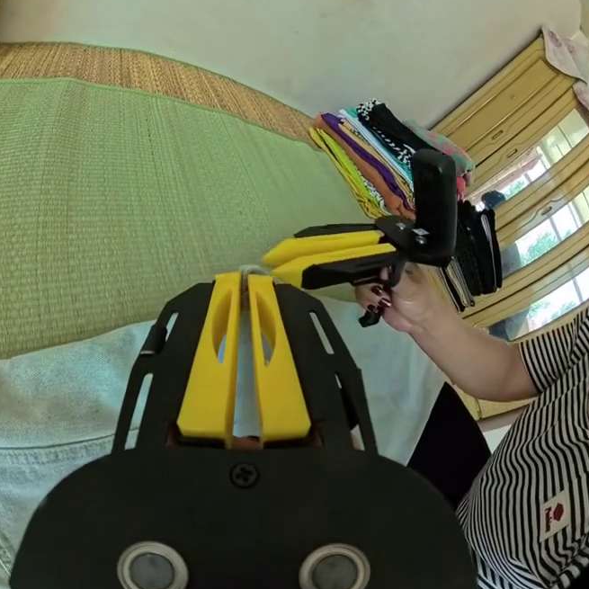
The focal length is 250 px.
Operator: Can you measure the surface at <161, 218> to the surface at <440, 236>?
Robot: Approximately 332 millimetres.
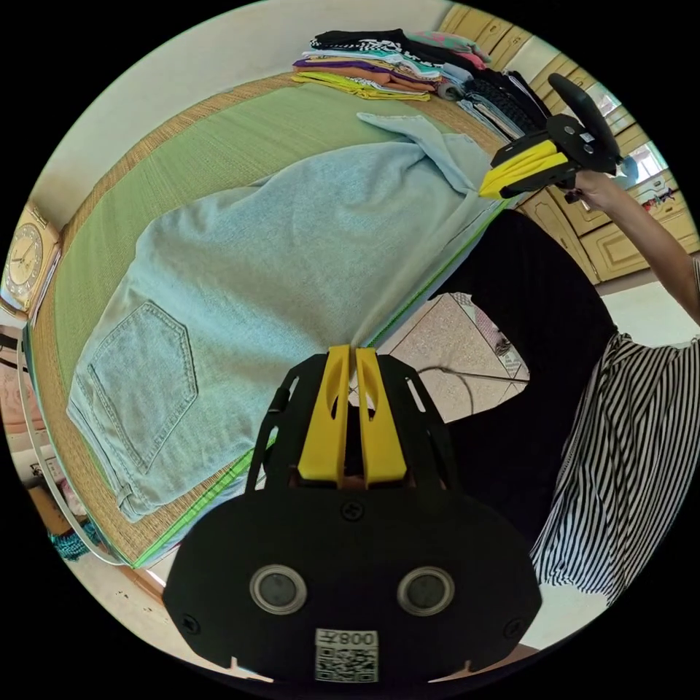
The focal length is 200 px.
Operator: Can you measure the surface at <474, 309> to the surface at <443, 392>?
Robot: Approximately 515 millimetres.
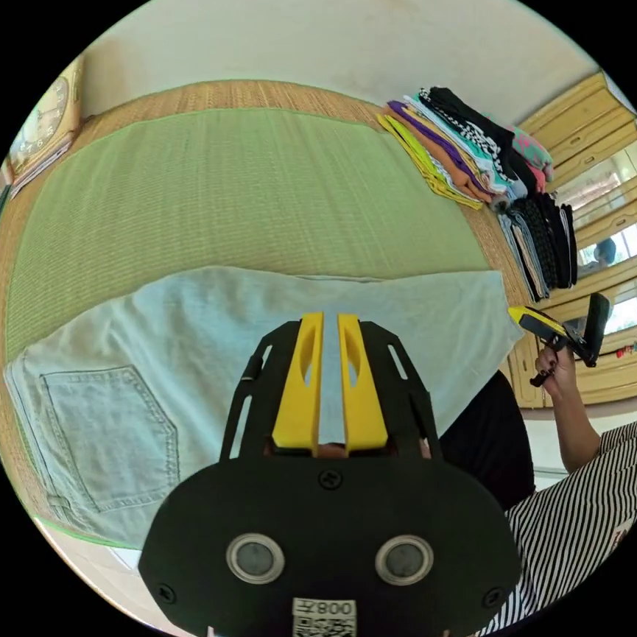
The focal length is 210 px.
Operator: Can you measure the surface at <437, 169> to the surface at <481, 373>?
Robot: Approximately 630 millimetres.
